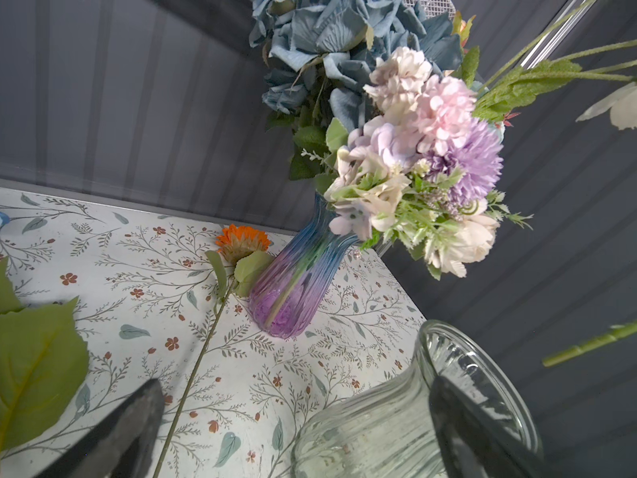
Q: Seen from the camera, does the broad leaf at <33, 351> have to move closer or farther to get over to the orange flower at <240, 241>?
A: farther
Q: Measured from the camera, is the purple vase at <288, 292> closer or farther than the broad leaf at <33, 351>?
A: farther
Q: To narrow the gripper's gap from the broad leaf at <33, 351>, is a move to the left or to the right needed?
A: left
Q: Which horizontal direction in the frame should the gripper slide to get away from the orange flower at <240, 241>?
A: right
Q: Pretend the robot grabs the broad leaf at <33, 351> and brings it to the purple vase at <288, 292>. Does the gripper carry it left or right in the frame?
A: right
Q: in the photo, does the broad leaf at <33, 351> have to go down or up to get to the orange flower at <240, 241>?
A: up
